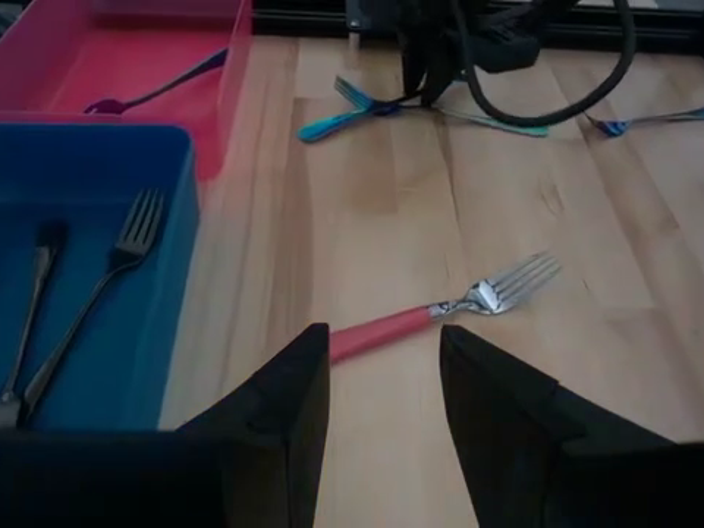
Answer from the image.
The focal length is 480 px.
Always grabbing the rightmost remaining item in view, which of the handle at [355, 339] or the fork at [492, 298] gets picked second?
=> the handle
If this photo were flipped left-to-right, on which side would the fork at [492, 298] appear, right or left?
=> left
